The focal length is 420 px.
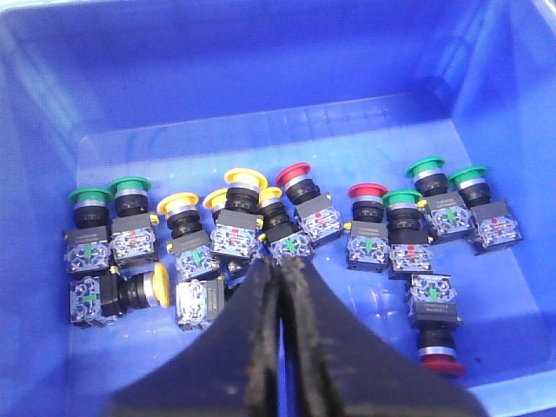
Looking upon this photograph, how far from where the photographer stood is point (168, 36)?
0.355 m

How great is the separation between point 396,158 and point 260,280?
1.217 ft

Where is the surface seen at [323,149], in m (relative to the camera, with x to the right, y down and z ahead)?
(0.047, -0.041, 0.448)

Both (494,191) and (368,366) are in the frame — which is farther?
(494,191)

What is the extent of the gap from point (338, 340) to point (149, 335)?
325 millimetres

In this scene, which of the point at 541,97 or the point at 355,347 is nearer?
the point at 355,347

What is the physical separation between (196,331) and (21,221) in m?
0.158

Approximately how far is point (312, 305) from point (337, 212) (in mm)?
305

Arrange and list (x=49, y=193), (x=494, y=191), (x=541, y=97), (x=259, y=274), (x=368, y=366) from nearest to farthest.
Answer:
(x=368, y=366) < (x=259, y=274) < (x=541, y=97) < (x=49, y=193) < (x=494, y=191)

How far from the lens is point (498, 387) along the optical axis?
0.200m

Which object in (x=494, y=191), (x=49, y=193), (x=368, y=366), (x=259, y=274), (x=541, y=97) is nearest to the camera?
(x=368, y=366)

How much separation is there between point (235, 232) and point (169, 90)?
16.3 cm

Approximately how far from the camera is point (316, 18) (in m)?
0.368

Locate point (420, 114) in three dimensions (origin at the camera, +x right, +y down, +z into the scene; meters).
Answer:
(0.155, -0.082, 0.471)

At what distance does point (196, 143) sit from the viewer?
1.467 ft

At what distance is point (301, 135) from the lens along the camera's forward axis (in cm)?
45.5

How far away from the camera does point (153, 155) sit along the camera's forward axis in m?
0.439

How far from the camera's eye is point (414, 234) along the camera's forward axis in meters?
0.373

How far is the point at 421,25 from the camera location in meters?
0.399

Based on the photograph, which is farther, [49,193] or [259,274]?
[49,193]

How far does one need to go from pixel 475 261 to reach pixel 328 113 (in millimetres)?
210

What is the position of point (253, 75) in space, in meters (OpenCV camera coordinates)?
(-0.025, -0.111, 0.414)

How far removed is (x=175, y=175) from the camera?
42.9 centimetres
